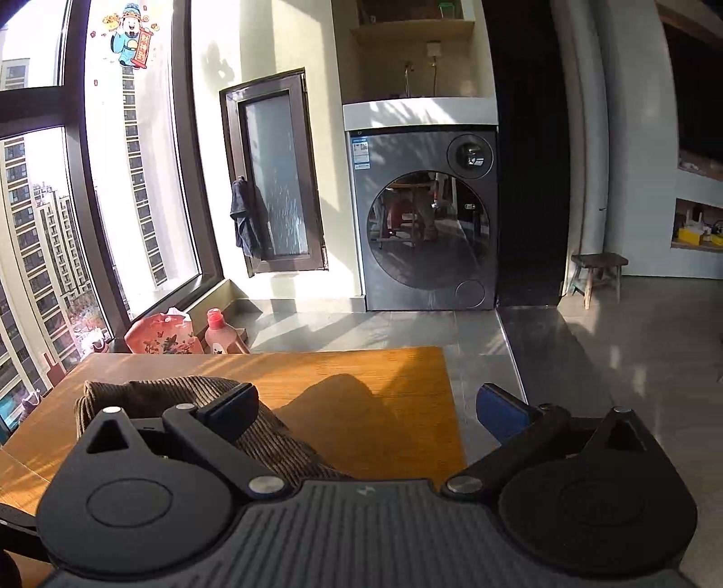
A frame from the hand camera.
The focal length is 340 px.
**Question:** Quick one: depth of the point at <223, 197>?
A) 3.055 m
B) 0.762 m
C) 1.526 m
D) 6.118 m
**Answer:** C)

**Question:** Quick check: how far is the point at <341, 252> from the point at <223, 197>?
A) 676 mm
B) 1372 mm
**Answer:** A)

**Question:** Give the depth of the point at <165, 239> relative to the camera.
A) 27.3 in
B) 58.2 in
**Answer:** B)

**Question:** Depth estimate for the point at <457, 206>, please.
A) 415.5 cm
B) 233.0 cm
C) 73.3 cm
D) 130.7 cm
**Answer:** D)

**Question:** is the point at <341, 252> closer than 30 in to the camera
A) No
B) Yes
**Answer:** A)

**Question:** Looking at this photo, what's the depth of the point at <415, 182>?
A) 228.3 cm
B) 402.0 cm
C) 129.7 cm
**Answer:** C)

